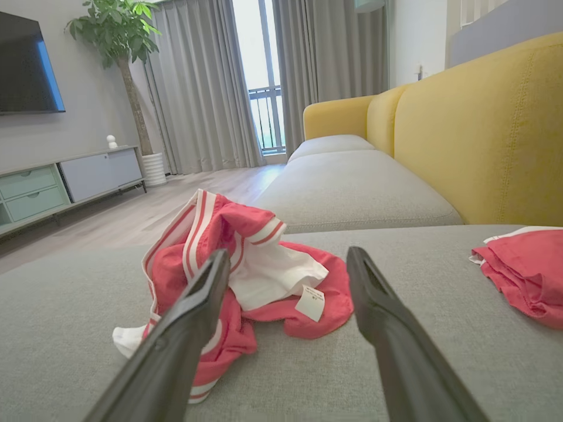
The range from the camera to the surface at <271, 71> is 378.0 centimetres.
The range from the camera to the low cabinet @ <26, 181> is 193.5 centimetres.
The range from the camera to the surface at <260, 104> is 391.7 centimetres.
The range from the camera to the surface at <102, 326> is 31.8 centimetres.
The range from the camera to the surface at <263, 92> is 386.2 centimetres.
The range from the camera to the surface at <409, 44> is 241.0 centimetres.
